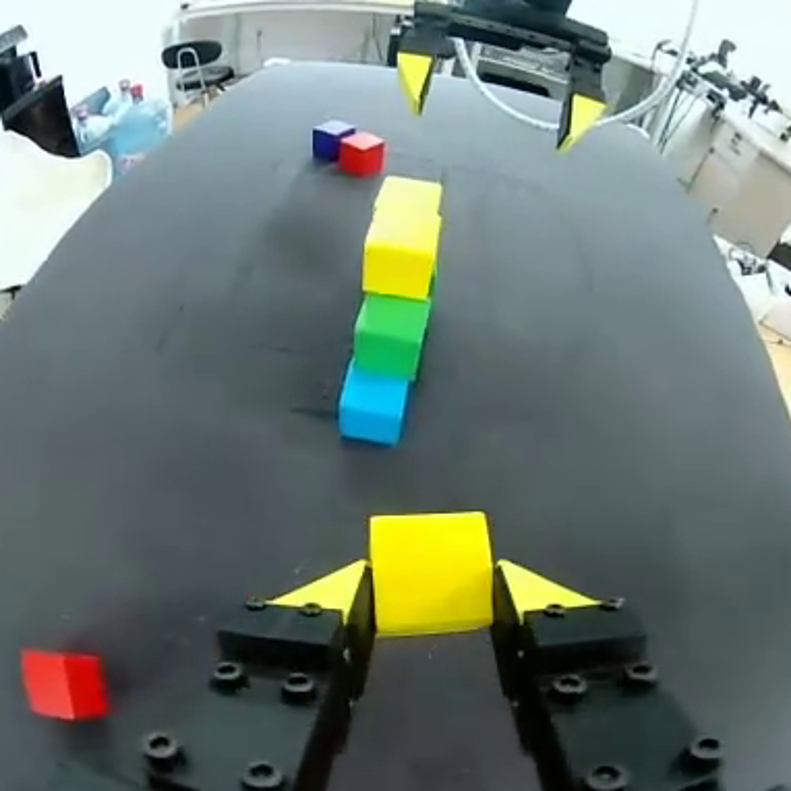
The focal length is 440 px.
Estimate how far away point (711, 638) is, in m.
0.19
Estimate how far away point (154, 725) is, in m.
0.13
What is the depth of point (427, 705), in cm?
16.1
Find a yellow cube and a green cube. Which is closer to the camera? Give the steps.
Yellow cube: pixel (433, 564), depth ≈ 10.7 cm
Green cube: pixel (392, 321), depth ≈ 19.2 cm
Compare the depths: 10.7 < 19.2
Closer: yellow cube
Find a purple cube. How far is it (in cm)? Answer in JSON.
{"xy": [332, 133], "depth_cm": 34.8}
